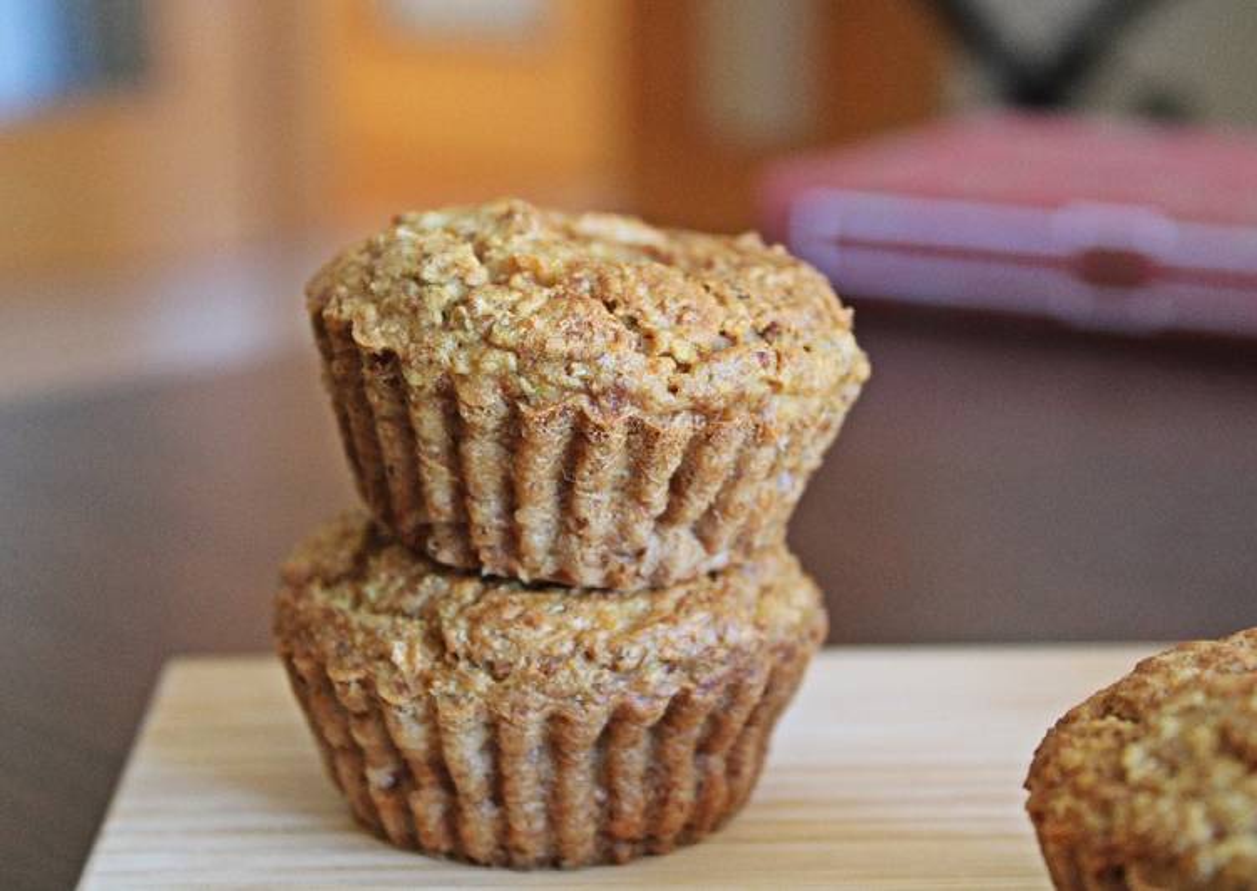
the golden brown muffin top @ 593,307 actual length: 3 inches
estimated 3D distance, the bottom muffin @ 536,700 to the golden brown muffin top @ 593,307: 2 inches
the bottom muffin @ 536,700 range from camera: 14 inches
